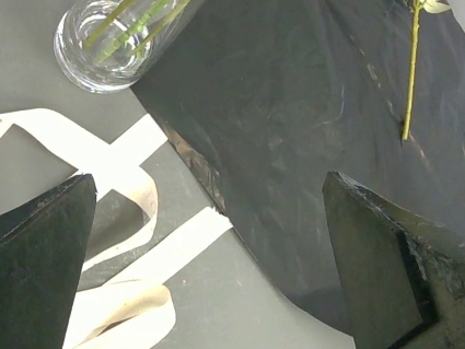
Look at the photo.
sideways move needed to align with the vase? In inches, please. Answer in a sentence. That's 2.7 inches left.
What lateral offset do the fingertips have to make up to be aligned with the black paper located at [278, 90]? In inches, please. Tell me briefly. Roughly 2.6 inches right for the black paper located at [278, 90].
gripper pushed 4.9 inches where it points... still short of the black paper located at [278, 90]? Yep.
